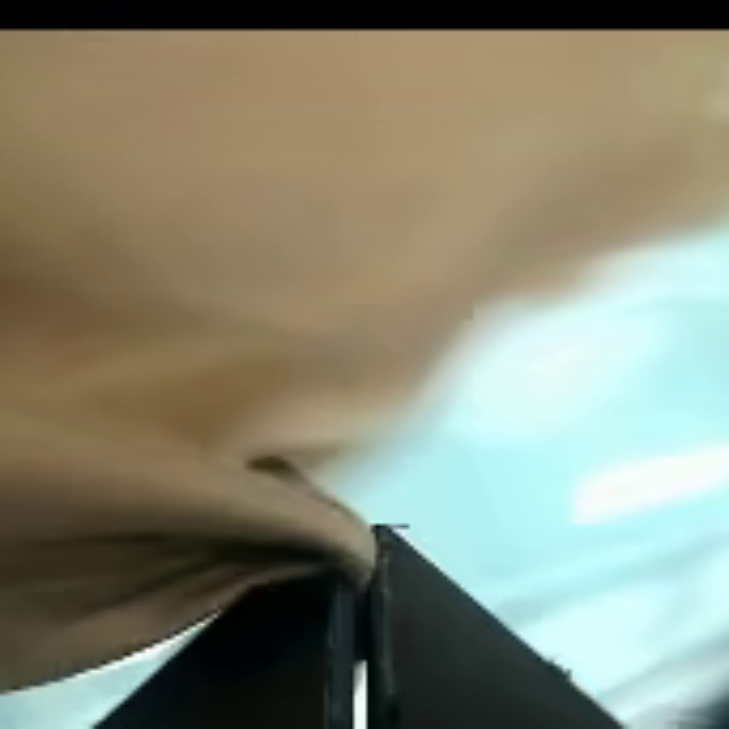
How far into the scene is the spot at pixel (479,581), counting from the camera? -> approx. 31.4 centimetres
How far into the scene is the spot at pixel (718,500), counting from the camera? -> approx. 42.3 centimetres
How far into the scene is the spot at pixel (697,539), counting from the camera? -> approx. 42.1 centimetres
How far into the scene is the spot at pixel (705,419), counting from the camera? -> approx. 38.9 centimetres
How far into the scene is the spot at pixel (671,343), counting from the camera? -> approx. 34.9 centimetres
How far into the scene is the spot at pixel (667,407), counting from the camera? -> approx. 36.3 centimetres
